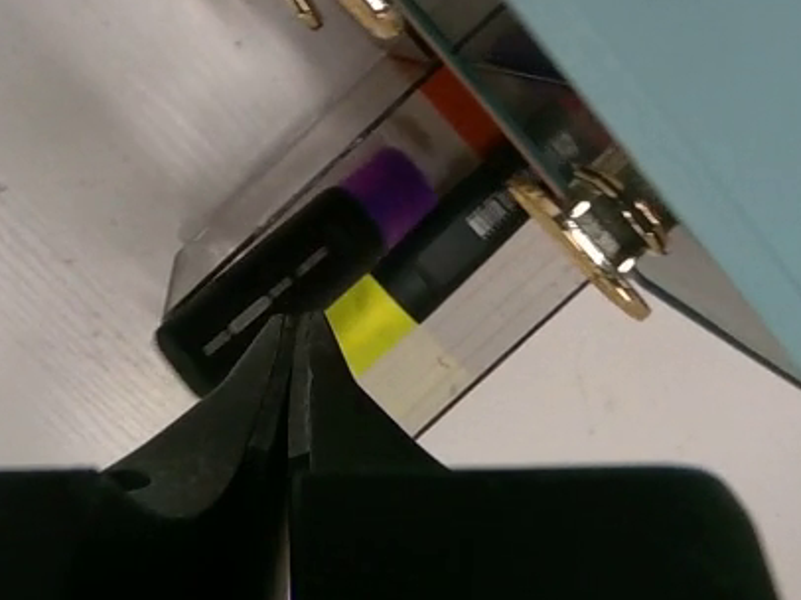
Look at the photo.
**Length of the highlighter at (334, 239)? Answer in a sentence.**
It's 9.1 centimetres long.

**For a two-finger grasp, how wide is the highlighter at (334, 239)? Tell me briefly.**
Best guess: 2.5 centimetres.

